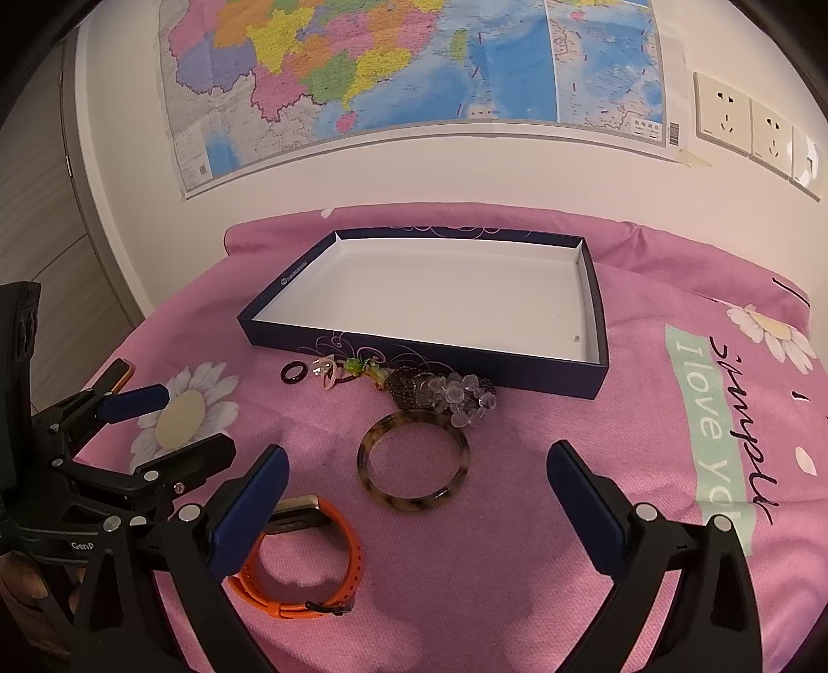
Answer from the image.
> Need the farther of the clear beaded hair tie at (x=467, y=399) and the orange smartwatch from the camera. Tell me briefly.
Probably the clear beaded hair tie.
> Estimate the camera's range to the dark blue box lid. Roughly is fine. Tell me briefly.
I'd estimate 7in.
